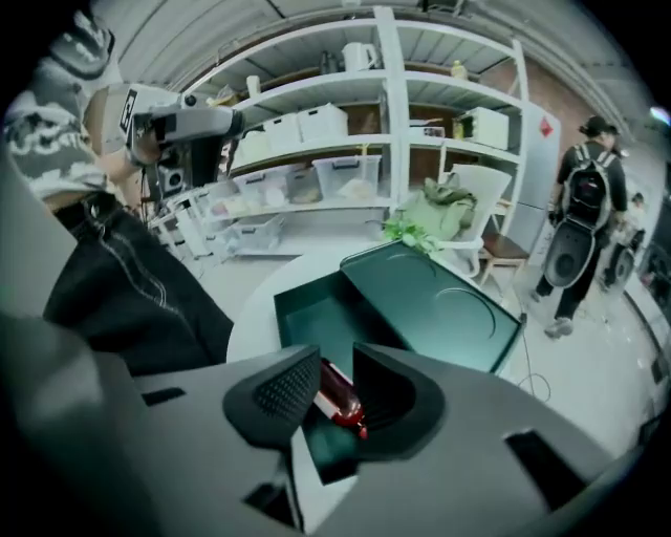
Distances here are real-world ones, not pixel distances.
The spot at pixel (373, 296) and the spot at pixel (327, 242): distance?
A string stretched from the spot at pixel (373, 296) to the spot at pixel (327, 242) would measure 132.6 cm.

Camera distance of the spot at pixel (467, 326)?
From the lens, the spot at pixel (467, 326) is about 14.2 cm away.

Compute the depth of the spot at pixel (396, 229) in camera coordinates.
Measured from the camera, the spot at pixel (396, 229) is 34.8 cm away.

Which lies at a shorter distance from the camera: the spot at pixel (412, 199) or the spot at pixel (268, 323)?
In the comparison between the spot at pixel (412, 199) and the spot at pixel (268, 323), the closer to the camera is the spot at pixel (268, 323).

